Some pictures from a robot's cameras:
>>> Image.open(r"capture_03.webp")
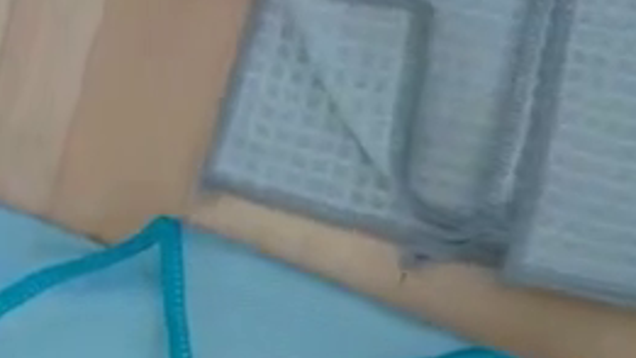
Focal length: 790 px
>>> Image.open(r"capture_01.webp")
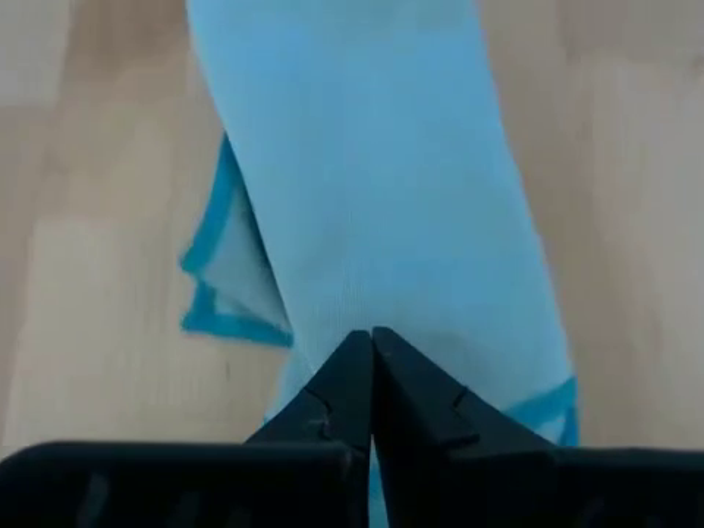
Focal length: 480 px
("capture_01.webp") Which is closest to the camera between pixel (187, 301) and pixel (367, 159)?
pixel (367, 159)
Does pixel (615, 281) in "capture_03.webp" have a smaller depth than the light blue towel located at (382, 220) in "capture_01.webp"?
no
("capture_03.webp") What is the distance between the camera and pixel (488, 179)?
around 24.9 centimetres
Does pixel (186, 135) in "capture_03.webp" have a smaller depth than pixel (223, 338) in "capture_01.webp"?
no
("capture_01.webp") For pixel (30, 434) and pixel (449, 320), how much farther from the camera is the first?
around 2.3 centimetres
